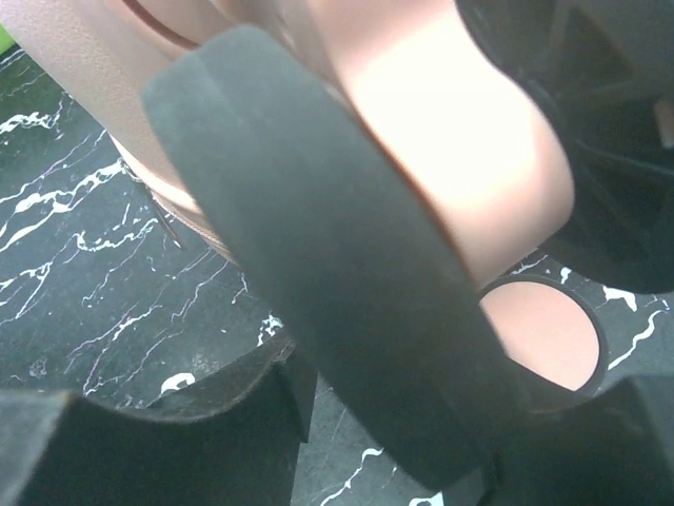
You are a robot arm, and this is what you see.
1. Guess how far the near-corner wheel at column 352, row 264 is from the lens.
3.8 centimetres or so.
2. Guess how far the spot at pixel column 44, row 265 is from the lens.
33.1 centimetres or so.
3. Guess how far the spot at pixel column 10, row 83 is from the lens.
45.5 centimetres or so.
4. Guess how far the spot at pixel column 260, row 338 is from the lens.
25.3 centimetres or so.
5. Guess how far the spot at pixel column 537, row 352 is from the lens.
15.8 centimetres or so.
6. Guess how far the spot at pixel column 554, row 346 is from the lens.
15.8 centimetres or so.
